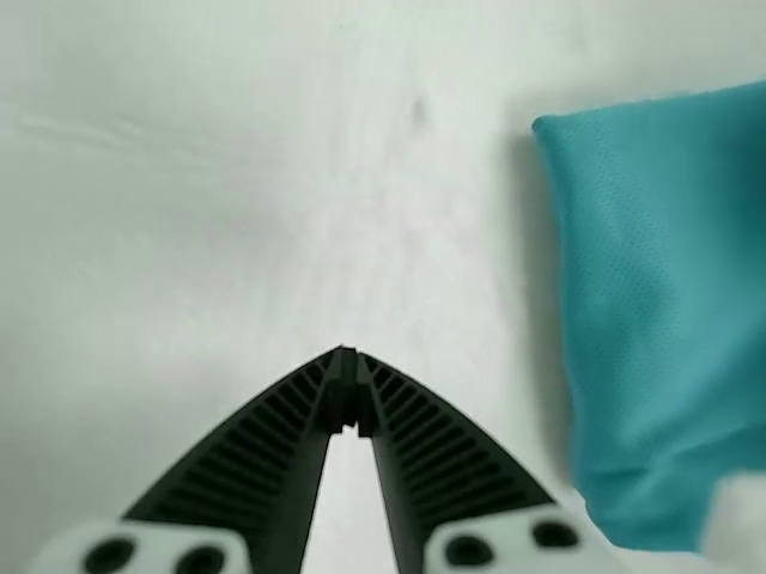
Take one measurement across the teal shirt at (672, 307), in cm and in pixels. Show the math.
Real span ≈ 14.6 cm
Edges: (649, 102), (700, 543)
Span in pixels = √((700 − 649)² + (543 − 102)²) = 444 px
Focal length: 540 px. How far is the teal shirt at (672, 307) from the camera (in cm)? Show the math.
Depth = focal length × real span / span in pixels = 540 × 14.6 / 444 = 17.8 cm
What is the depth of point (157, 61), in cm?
17.7
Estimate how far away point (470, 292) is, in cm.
17.9
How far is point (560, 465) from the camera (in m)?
0.18
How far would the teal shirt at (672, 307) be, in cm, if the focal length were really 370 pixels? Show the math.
Depth = focal length × real span / span in pixels = 370 × 14.6 / 444 = 12.2 cm
